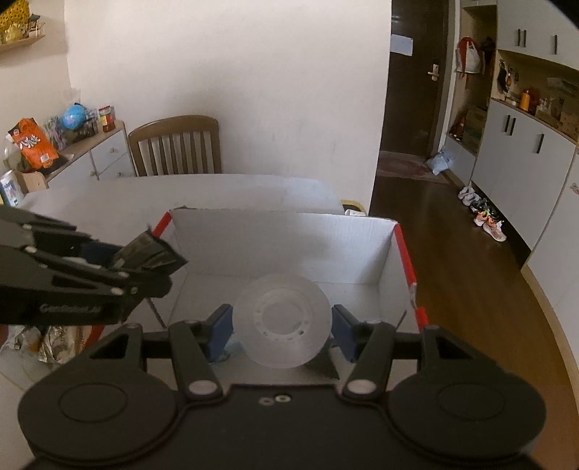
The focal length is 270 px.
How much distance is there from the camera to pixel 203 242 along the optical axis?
1.045ft

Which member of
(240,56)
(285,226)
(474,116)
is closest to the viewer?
(285,226)

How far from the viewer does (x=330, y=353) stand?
0.269 metres

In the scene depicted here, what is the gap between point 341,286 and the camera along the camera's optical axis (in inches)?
13.38

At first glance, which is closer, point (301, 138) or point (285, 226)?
point (285, 226)

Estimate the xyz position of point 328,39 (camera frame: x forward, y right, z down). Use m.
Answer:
(0.775, 0.135, -0.797)

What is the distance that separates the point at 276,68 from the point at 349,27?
0.332 metres

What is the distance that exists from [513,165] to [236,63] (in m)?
1.761

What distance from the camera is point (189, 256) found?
33.3 centimetres

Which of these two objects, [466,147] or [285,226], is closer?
[285,226]

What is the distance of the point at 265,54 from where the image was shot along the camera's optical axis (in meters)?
0.824

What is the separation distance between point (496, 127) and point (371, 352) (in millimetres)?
2150

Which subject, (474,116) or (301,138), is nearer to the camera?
(301,138)

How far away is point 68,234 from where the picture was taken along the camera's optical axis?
15.4cm

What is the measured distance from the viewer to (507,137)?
4.195ft

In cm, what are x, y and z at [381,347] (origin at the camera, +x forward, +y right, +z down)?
(7.7, 2.8, 3.0)

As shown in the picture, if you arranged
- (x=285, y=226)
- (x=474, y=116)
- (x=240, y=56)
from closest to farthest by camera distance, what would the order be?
1. (x=285, y=226)
2. (x=240, y=56)
3. (x=474, y=116)

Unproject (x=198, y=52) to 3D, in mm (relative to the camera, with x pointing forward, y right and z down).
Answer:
(806, -375, -791)

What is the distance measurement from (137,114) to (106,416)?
132.6 cm

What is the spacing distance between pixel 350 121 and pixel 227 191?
0.738m

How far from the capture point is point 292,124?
102.5 cm

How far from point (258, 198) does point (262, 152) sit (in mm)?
694

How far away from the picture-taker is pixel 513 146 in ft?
4.085
